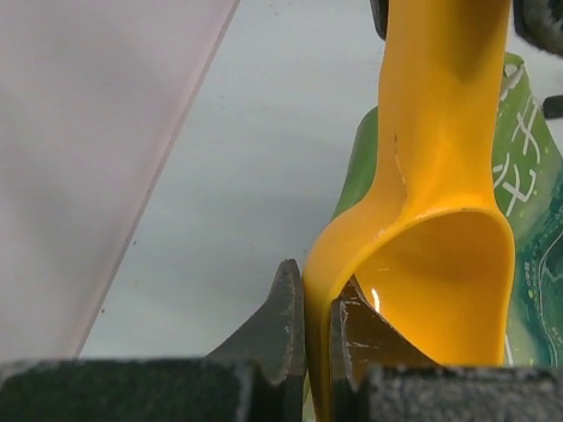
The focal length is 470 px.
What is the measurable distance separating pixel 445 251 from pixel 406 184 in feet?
0.12

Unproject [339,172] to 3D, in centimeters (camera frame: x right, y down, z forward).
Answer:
(6.3, -4.2, 51.0)

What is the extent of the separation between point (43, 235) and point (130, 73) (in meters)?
0.21

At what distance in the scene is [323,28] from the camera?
58.5cm

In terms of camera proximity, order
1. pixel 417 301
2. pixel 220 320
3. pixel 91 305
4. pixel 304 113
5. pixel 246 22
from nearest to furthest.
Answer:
pixel 417 301 < pixel 220 320 < pixel 304 113 < pixel 91 305 < pixel 246 22

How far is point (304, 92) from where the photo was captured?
1.855 feet

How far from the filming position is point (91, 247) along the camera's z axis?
1.911 ft

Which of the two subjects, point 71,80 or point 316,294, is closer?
point 316,294

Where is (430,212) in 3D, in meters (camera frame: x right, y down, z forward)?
(0.032, 0.000, 0.099)

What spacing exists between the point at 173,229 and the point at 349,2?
35.5 cm

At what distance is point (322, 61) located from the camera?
0.57 metres

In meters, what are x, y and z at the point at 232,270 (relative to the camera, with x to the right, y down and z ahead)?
(-0.053, 0.066, 0.529)

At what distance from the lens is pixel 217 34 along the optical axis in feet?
2.18

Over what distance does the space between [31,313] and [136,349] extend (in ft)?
0.39

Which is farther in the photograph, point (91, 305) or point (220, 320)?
point (91, 305)

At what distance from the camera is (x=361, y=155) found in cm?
18.1

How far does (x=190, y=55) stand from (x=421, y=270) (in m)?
0.58

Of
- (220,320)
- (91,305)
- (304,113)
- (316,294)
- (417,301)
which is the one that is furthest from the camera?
(91,305)

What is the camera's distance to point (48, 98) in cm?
49.9

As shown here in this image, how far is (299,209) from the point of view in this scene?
517 millimetres

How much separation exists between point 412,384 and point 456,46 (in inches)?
3.05

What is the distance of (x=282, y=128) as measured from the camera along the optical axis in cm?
56.2

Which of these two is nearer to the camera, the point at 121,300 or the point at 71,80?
the point at 71,80
